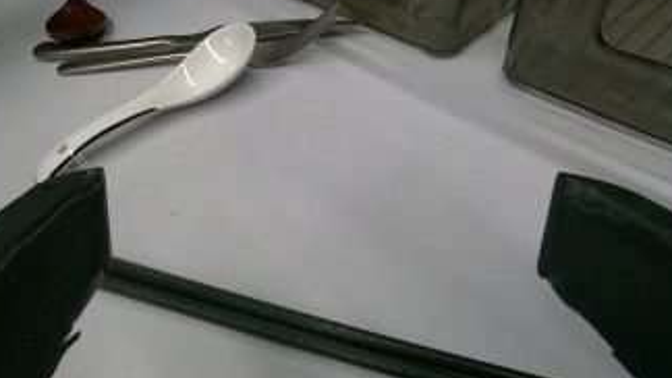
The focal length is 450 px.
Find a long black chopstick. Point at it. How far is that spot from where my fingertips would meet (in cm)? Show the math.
Where the fingertips would meet: at (313, 176), depth ~ 11.2 cm
Long black chopstick: at (465, 376), depth ~ 12.7 cm
Ahead = object depth - fingertip depth = 12.7 - 11.2 = 1.5 cm
Right of the fingertips ~ 4.4 cm
Down from the fingertips ~ 5.8 cm
Straight-line distance = sqrt(ahead**2 + right**2 + down**2) = sqrt(1.5**2 + 4.4**2 + 5.8**2) = 7.4 cm
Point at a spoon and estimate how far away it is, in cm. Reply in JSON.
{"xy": [212, 65], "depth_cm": 24.3}
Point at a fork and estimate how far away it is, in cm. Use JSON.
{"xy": [272, 52], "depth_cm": 26.0}
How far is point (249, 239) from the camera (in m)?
0.177
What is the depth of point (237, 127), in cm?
22.5
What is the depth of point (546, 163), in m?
0.174
